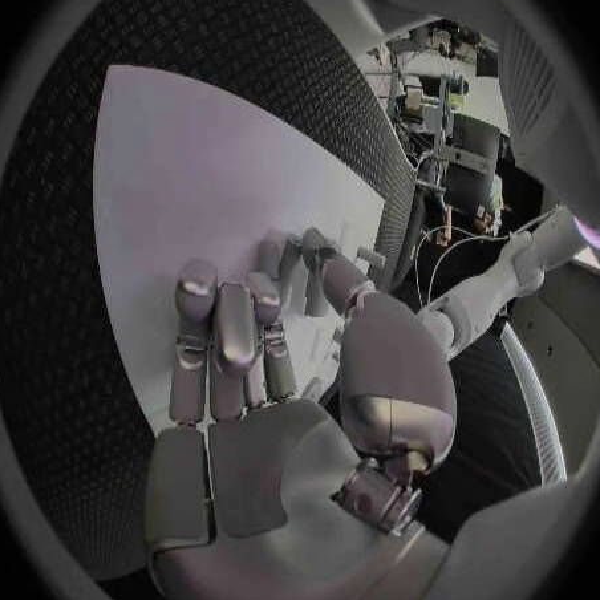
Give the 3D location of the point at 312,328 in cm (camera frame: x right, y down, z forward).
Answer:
(1.7, 3.1, 24.2)

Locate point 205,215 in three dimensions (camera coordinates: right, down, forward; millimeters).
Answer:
(-56, -40, 92)

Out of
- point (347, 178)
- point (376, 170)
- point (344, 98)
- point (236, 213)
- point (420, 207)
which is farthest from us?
point (420, 207)

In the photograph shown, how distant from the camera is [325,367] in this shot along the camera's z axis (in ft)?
1.161

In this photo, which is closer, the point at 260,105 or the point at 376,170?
the point at 260,105

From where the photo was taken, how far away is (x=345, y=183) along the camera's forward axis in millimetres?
190

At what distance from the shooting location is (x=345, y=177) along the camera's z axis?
0.611 feet

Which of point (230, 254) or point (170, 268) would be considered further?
point (230, 254)

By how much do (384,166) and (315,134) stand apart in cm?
21.1

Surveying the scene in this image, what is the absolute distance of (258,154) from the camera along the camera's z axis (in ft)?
0.335

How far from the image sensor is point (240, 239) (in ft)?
0.382

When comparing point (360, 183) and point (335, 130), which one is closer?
point (335, 130)

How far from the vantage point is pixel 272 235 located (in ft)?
0.449

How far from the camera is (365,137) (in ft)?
0.634

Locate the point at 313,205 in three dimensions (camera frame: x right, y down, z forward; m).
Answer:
(0.014, -0.073, 0.161)

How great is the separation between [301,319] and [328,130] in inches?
6.54

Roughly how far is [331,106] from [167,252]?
0.562 feet

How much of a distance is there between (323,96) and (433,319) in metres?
0.377

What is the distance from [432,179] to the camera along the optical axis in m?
0.888

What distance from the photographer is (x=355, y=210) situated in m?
0.228

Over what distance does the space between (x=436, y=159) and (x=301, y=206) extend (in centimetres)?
124.1

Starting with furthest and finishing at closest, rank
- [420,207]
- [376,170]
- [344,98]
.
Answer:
[420,207]
[376,170]
[344,98]

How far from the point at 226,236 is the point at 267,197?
39 millimetres
